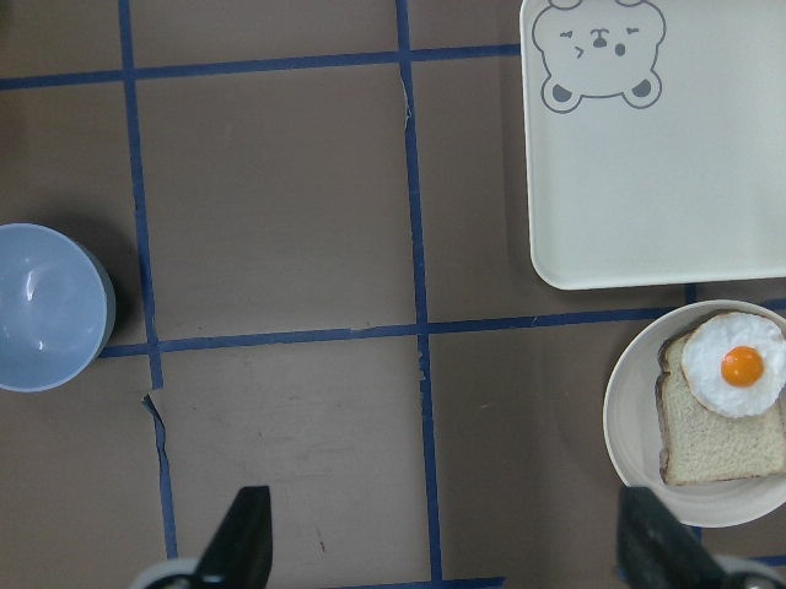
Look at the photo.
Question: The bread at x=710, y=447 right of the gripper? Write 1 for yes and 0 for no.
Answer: 1

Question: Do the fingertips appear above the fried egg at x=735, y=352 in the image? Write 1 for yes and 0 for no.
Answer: 0.

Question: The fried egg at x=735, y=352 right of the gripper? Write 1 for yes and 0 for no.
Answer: 1

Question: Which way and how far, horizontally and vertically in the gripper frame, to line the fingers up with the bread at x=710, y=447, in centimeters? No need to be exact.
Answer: Right by 26 centimeters, down by 11 centimeters.

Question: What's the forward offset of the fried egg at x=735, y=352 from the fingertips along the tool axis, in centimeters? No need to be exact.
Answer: 32 centimeters.

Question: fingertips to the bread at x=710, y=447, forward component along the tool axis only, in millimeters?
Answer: 324 millimeters.

